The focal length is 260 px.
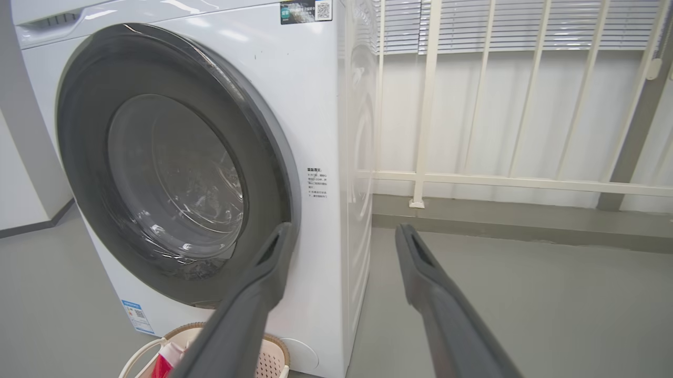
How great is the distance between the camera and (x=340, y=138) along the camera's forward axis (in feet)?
1.19

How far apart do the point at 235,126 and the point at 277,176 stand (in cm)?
8.5

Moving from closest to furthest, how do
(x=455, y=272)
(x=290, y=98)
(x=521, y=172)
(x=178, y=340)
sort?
(x=290, y=98) < (x=178, y=340) < (x=455, y=272) < (x=521, y=172)

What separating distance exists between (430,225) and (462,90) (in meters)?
0.66

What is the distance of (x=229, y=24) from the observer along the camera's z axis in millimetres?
329

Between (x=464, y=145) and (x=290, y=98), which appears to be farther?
(x=464, y=145)

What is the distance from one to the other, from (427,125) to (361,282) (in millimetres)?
819

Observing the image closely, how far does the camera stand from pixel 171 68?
34.0 centimetres

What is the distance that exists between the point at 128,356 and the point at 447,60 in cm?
160.8

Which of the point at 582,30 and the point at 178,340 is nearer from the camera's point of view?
the point at 178,340

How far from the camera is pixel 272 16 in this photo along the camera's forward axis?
31.3 cm

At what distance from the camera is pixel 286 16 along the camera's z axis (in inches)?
12.18

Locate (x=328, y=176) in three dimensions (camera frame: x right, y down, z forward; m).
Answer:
(-0.009, -0.047, 0.376)

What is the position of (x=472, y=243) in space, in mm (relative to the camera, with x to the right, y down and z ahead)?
(606, 156, 1126)

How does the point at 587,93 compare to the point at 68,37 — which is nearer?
the point at 68,37

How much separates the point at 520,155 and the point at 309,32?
4.139ft

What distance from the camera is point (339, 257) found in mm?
428

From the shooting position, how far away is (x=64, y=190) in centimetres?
154.1

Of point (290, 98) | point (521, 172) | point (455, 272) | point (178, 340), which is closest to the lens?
point (290, 98)

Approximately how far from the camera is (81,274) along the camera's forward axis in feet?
3.27

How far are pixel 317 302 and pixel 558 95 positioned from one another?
133.0 centimetres

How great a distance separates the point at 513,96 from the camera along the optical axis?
44.43 inches

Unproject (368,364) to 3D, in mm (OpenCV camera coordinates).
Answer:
(83, 379, 619)
